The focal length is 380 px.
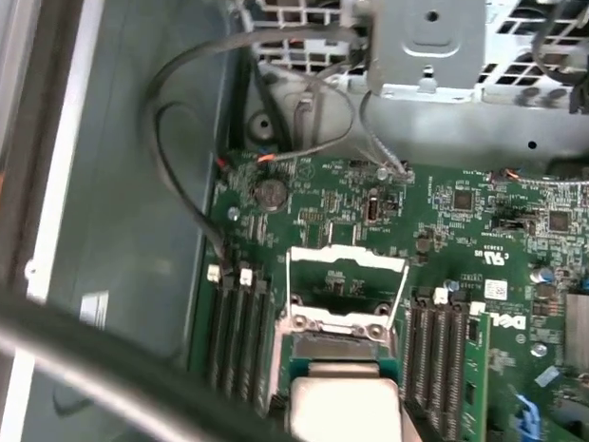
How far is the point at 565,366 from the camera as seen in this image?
0.22 m

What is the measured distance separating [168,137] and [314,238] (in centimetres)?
10.8

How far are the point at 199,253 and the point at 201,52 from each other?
0.12 m

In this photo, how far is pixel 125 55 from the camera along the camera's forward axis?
143 mm

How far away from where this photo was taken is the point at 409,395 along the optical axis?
0.22m

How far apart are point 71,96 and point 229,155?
0.500ft

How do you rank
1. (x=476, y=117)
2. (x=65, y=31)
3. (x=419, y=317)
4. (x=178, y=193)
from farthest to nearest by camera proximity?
1. (x=476, y=117)
2. (x=419, y=317)
3. (x=178, y=193)
4. (x=65, y=31)

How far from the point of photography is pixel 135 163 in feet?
0.51

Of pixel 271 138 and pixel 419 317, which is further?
pixel 271 138

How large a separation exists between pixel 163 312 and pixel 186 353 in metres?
0.05

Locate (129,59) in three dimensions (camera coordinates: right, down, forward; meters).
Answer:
(-0.064, -0.063, 0.145)

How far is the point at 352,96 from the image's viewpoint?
27.0 cm

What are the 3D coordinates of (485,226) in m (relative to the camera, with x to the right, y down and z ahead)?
(0.120, 0.004, 0.235)

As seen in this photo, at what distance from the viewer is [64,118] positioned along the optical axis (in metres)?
0.10

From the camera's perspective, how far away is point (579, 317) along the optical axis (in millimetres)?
211

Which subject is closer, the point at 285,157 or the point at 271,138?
the point at 285,157

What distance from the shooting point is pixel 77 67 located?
10.6cm

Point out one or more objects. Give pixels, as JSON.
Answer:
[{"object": "cpu cover", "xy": [349, 259]}]
